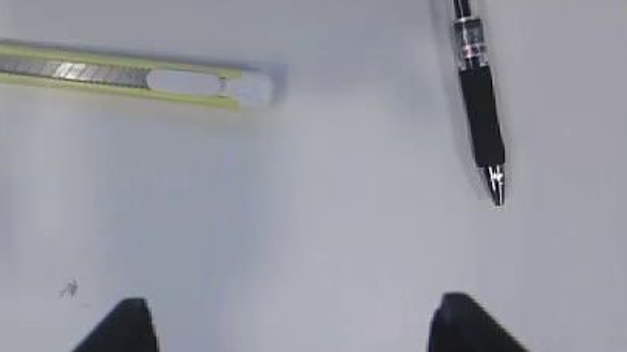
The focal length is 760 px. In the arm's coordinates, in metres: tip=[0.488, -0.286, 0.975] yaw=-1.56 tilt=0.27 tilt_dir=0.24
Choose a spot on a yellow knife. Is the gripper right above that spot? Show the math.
Yellow knife: pixel (113, 76)
Spot straight below the gripper: (306, 149)
Gap right in the image: about -0.076 m
Gap up in the image: about 0.029 m
Image right, in the arm's axes = (cos(yaw), sin(yaw)) = (cos(-1.56), sin(-1.56)) = (0.011, -1.000)
Image up, in the arm's axes = (-sin(yaw), cos(yaw)) = (1.000, 0.011)
Move = gap right * image right + gap up * image up = -0.076 * (0.011, -1.000) + 0.029 * (1.000, 0.011) = (0.028, 0.076) m
Goal = tip + move = (0.488, -0.286) + (0.028, 0.076) = (0.516, -0.210) m
Length of the move = sqrt(0.028^2 + 0.076^2) = 0.081 m
Lined up (within 0.02 m)? 0.081 >= 0.02, so no
